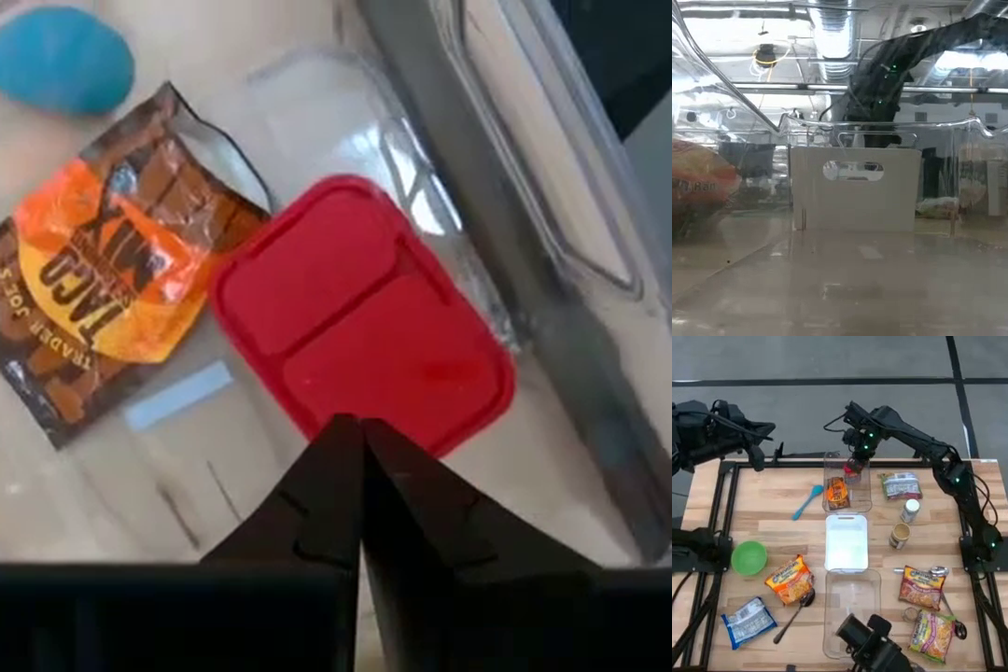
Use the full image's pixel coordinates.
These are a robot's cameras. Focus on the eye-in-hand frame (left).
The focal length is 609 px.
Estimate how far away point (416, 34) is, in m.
0.19
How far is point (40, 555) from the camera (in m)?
0.24
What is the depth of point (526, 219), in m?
0.19
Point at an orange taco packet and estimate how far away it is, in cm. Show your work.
Location: (105, 262)
Edge pixels: (49, 180), (184, 342)
Apparent size = √((184 − 49)² + (342 − 180)²) = 211 px
Physical size ≈ 7.5 cm
Distance from the camera = focal length × physical size / apparent size = 609 × 7.5 / 211 = 21.6 cm
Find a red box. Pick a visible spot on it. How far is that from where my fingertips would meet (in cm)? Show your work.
Where the fingertips would meet: at (363, 442), depth ≈ 10.9 cm
Red box: at (365, 344), depth ≈ 13.2 cm
Forward = object depth − fingertip depth = 13.2 − 10.9 = 2.3 cm
Right of the fingertips ≈ 0.3 cm
Down from the fingertips ≈ -1.7 cm
Distance = √(forward² + right² + down²) = √(2.3² + 0.3² + (-1.7)²) = 2.9 cm
